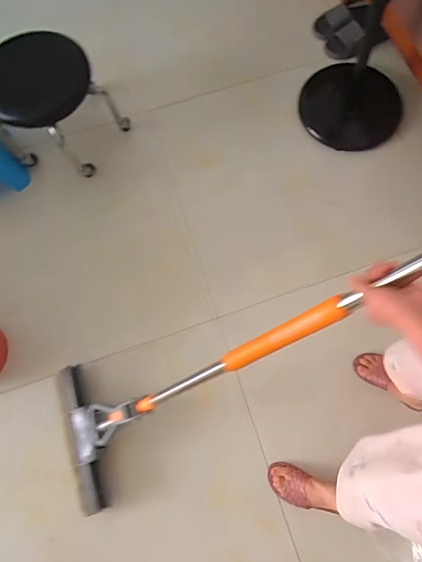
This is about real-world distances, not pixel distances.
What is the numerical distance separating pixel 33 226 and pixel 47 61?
1.505 feet

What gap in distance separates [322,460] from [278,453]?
11.9cm

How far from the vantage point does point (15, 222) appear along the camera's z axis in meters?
1.247

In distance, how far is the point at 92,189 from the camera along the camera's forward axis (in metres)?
1.285

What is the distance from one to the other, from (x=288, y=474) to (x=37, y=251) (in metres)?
0.938

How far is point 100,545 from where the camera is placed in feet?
3.320

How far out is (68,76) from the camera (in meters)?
1.177

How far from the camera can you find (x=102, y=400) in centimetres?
107.8

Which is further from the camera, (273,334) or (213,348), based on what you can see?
(213,348)

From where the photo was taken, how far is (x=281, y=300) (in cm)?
115.6

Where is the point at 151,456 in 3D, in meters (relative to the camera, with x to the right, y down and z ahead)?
(-0.141, 0.437, 1.032)

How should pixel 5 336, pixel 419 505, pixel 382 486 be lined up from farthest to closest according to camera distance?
pixel 5 336 → pixel 382 486 → pixel 419 505

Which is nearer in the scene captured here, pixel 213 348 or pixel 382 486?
pixel 382 486

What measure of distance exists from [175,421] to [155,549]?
0.298m

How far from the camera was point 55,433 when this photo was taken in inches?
44.56

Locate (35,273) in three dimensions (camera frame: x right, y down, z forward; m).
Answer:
(-0.501, -0.022, 1.226)

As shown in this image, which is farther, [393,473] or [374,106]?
[374,106]

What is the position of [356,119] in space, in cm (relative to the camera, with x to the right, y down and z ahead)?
(46.9, -51.5, 123.5)

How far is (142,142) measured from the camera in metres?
1.333

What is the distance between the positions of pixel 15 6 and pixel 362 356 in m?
1.599

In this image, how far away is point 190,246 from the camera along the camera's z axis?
1.291m

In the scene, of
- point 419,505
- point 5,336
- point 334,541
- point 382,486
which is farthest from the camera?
point 5,336

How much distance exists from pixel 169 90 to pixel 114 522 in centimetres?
129.0
